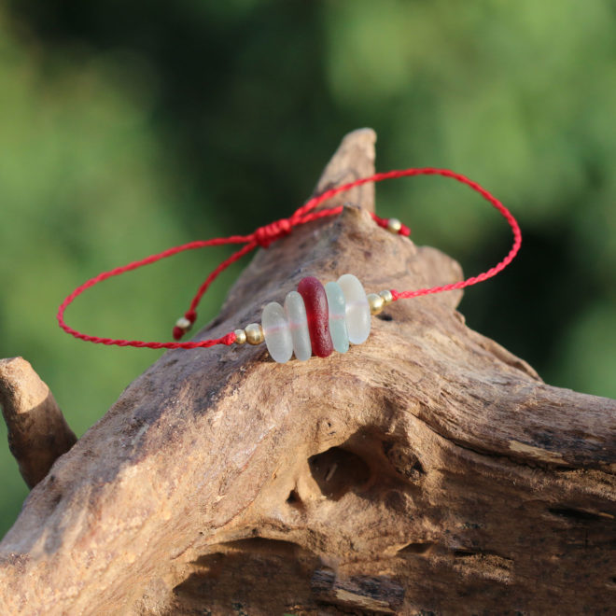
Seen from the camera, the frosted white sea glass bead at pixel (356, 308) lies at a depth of 156 mm.
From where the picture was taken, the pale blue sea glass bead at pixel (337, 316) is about 154 mm away.
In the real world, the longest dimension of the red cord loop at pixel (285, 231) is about 77 mm.
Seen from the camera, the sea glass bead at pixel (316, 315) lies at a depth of 153 mm.
